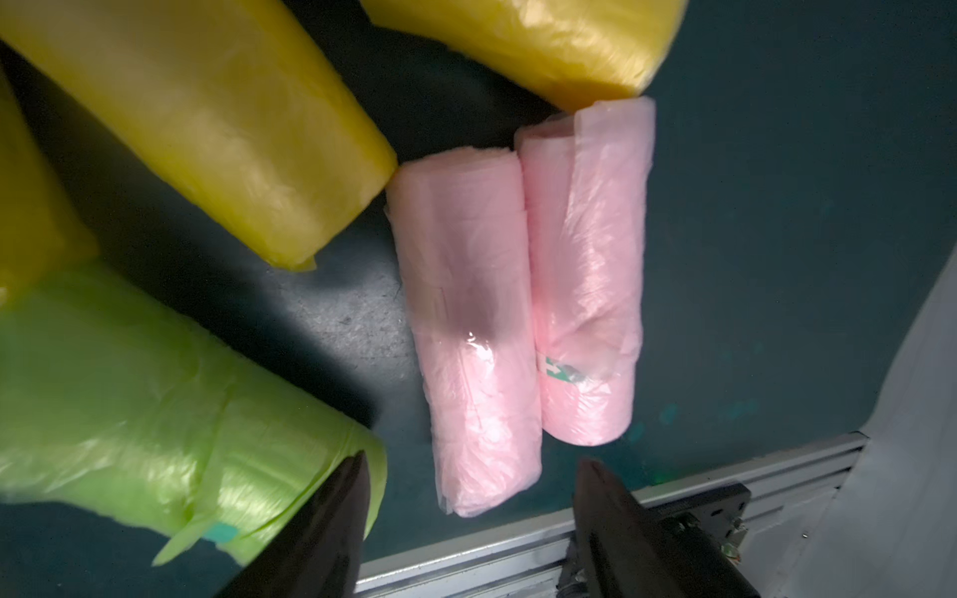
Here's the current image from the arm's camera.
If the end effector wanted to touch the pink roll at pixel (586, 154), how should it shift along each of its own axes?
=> The pink roll at pixel (586, 154) is 1.4 in right, 3.0 in up and 2.0 in forward.
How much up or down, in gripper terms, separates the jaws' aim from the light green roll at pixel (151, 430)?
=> You need 0.5 in up.
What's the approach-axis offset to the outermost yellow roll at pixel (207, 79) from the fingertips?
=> 0.9 in from the fingertips.
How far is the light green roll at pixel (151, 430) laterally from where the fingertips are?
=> 3.5 in left, roughly.
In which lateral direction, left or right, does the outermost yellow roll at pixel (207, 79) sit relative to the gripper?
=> From what I can see, left.
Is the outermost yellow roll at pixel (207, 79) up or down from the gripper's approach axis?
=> To aim directly at the outermost yellow roll at pixel (207, 79), the end effector must shift, in its own frame, up.
